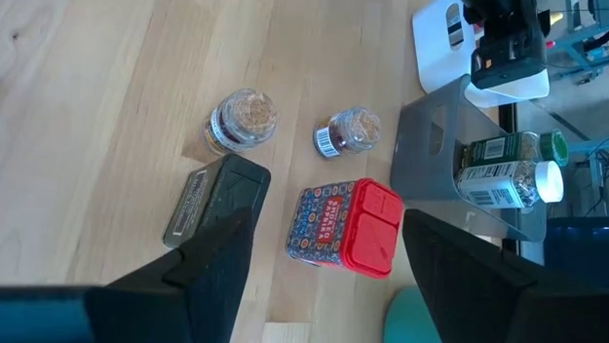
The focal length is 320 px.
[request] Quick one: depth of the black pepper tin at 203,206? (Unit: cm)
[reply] approx. 16.9 centimetres
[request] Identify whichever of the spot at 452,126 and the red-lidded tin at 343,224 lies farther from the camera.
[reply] the spot at 452,126
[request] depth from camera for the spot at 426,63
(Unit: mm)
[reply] approx. 406 millimetres
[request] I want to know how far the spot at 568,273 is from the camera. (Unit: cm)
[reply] approx. 225.4 centimetres
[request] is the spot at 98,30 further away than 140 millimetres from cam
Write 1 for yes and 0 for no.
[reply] 1
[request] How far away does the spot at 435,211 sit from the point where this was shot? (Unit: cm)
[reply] approx. 36.2 centimetres
